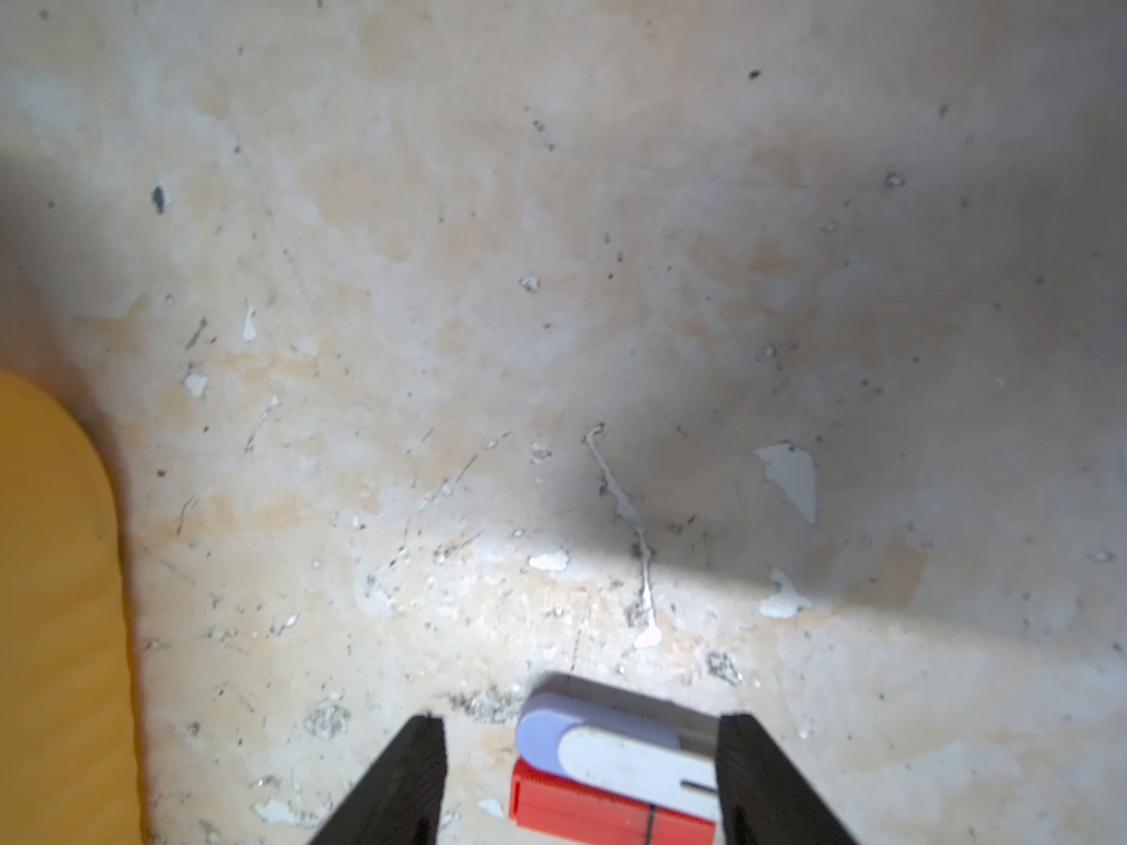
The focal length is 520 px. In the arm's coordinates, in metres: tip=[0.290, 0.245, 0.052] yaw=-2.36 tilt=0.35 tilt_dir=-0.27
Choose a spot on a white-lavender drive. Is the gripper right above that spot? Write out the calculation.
White-lavender drive: pixel (611, 746)
Going straight down, the gripper lands at: (587, 627)
Error right in the picture ~ 0.008 m
Error up in the picture ~ -0.028 m
Picture right, in the arm's axes = (cos(yaw), sin(yaw)) = (cos(-2.36), sin(-2.36)) = (-0.710, -0.704)
Picture up, in the arm's axes = (-sin(yaw), cos(yaw)) = (0.704, -0.710)
Move = error right * picture right + error up * picture up = 0.008 * (-0.710, -0.704) + (-0.028) * (0.704, -0.710) = (-0.025, 0.014) m
Goal = tip + move = (0.290, 0.245) + (-0.025, 0.014) = (0.265, 0.259) m
Distance to move = sqrt((-0.025)**2 + 0.014**2) = 0.029 m
Lined up (within 0.02 m)? 0.029 >= 0.02, so no
